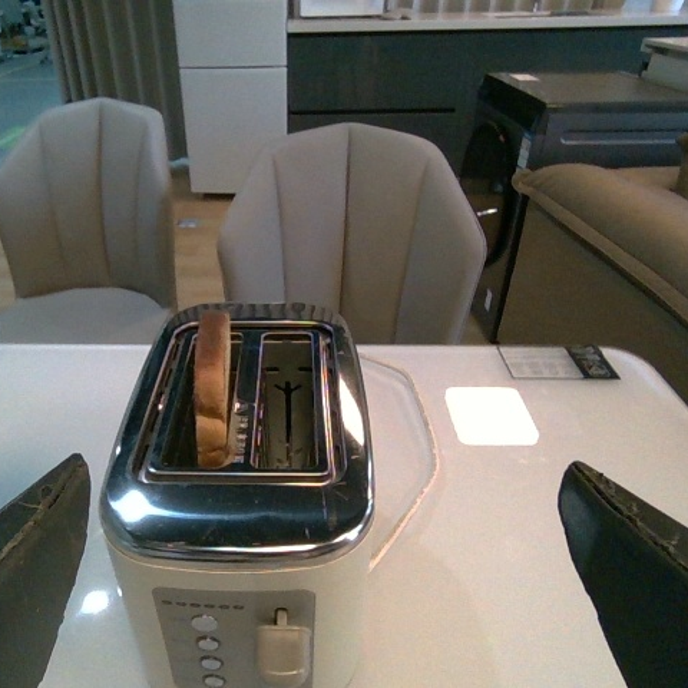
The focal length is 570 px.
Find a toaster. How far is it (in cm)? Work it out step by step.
Location: (242, 559)
Opposite edges: (101, 495), (374, 495)
Span in the image = 374 - 101 = 273 px
Actual span ≈ 14.2 cm
Depth = focal length × actual span / span in the image = 570 × 14.2 / 273 = 29.6 cm
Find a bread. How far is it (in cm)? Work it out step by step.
Location: (214, 384)
Opposite edges: (193, 388), (229, 388)
Span in the image = 229 - 193 = 36 px
Actual span ≈ 2.1 cm
Depth = focal length × actual span / span in the image = 570 × 2.1 / 36 = 33.2 cm
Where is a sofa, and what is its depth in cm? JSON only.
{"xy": [635, 244], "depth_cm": 125.0}
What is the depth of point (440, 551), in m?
0.49
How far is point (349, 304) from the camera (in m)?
1.20
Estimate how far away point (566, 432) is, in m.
0.62
